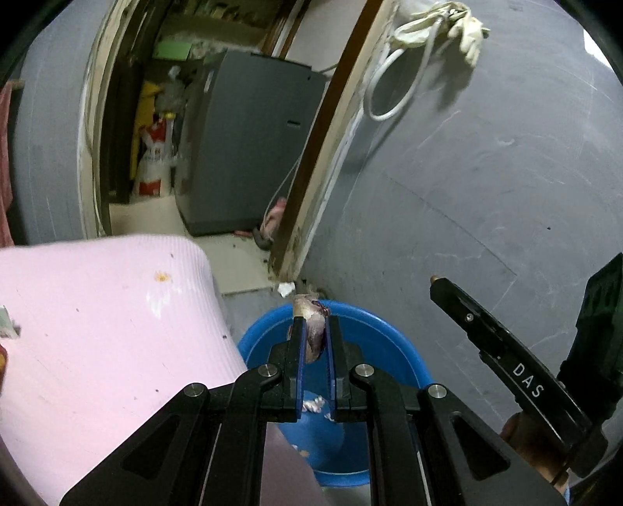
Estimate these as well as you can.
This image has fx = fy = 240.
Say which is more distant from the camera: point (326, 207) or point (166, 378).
point (326, 207)
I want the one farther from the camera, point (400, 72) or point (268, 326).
point (400, 72)
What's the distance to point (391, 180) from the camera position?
68.5 centimetres
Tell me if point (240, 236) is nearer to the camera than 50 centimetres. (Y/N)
N
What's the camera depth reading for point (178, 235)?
101.5 centimetres
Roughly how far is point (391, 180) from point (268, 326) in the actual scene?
59.0 centimetres
